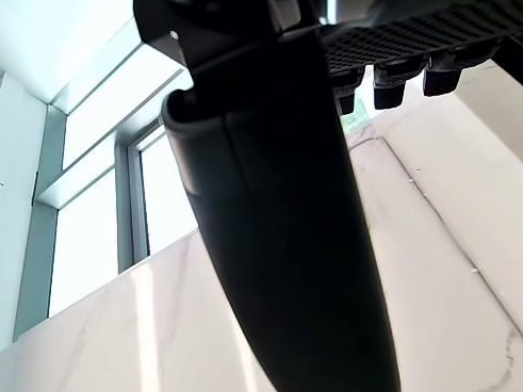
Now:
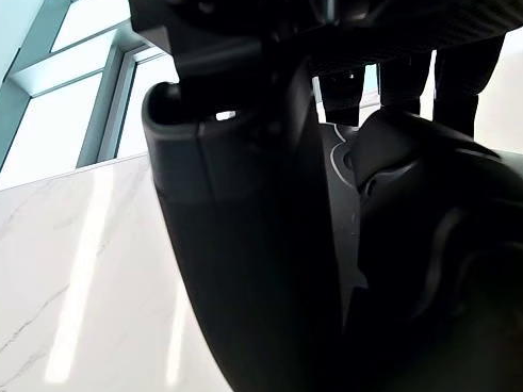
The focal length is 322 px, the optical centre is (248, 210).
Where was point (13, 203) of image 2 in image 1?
[86, 324]
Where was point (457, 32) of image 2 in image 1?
on the gripper
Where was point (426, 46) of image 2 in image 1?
on the gripper
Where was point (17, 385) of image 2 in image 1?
out of view
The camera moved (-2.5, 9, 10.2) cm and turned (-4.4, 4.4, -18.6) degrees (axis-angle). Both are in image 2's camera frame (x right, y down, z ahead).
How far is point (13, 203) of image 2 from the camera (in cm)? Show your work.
Same point in image 1: (86, 324)
Lens distortion: small
Without the rotation = (86, 324) rotated by (4.4, -4.4, 18.6) degrees = (32, 239)
Shift in y = 239 - 203 = 36 px
Pixels from centre = 239 - 210 = 29 px
Depth = (focal length * move down - pixels from centre * move ahead) / shift = (322 * 9 - 29 * 10.2) / 36 = (2898 - 295.8) / 36 = 2602.2 / 36 = 72.3 cm
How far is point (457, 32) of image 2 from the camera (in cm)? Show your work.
Same point in image 1: it moves with the camera, so can't triangulate
Depth ~ 6.5 cm
